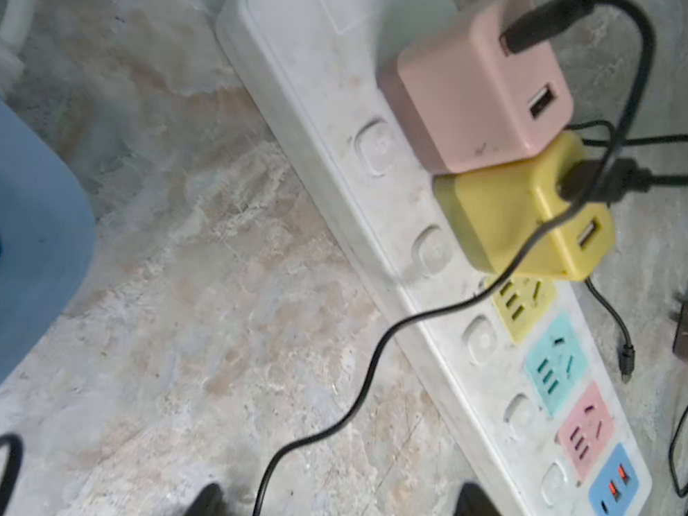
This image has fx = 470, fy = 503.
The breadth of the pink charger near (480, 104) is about 4.9 centimeters.
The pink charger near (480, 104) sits 13.0 centimeters from the camera.
